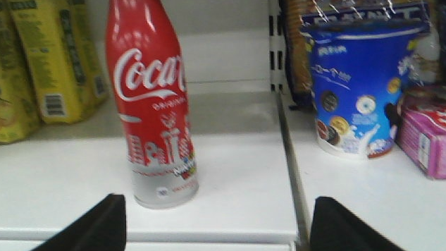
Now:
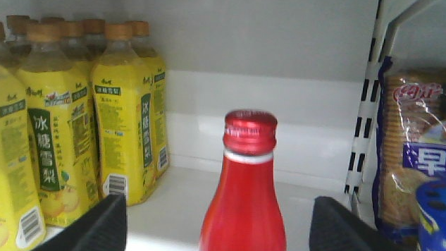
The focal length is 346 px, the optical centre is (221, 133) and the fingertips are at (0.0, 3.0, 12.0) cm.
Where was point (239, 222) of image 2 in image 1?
[128, 20]
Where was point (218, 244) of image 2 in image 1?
[116, 44]
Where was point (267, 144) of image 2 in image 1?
out of view
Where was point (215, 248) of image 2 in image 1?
[115, 48]
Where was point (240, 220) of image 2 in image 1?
[129, 18]
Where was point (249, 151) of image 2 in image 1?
out of view
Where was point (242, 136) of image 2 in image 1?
out of view
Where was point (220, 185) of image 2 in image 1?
out of view
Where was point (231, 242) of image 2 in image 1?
[125, 36]
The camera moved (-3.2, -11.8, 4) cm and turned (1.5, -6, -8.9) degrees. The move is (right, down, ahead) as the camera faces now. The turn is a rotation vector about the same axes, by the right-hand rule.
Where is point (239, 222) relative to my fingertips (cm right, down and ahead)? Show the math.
Same point in image 1: (128, 20)
Lens distortion: small
With the camera's turn undone = (128, 20) rotated by (-1.5, 6, 8.9) degrees = (184, 22)
Disparity in y = 22 - 222 = -200 px
Pixels from centre = 22 - 133 = -111 px
Depth = (focal length · move down - pixels from centre · move ahead) / disparity = (346 · (-11.8) - (-111) · 4) / (-200) = (-4082.8 - (-444)) / (-200) = -3638.8 / (-200) = 18.2 cm
Right of the camera = (x - centre x) · depth / focal length = (239 - 221) · 18.2 / 346 = 0.9 cm
Down from the camera = (y - centre y) · depth / focal length = (222 - 133) · 18.2 / 346 = 4.7 cm
From the fingertips = (right, down, depth) - fingertips = (0.9, 4.7, 18.2) - (0.0, 3.0, 12.0) = (0.9, 1.7, 6.2) cm
Between the fingers? no
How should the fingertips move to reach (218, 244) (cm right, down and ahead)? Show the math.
Same point in image 1: (116, 44)
Lens distortion: small
With the camera's turn undone = (116, 44) rotated by (-1.5, 6, 8.9) degrees = (169, 44)
Disparity in y = 44 - 244 = -200 px
Pixels from centre = 44 - 133 = -89 px
Depth = (focal length · move down - pixels from centre · move ahead) / disparity = (346 · (-11.8) - (-89) · 4) / (-200) = (-4082.8 - (-356)) / (-200) = -3726.8 / (-200) = 18.6 cm
Right of the camera = (x - centre x) · depth / focal length = (218 - 221) · 18.6 / 346 = -0.2 cm
Down from the camera = (y - centre y) · depth / focal length = (244 - 133) · 18.6 / 346 = 6.0 cm
From the fingertips = (right, down, depth) - fingertips = (-0.2, 6.0, 18.6) - (0.0, 3.0, 12.0) = (-0.2, 3.0, 6.6) cm
Between the fingers? no
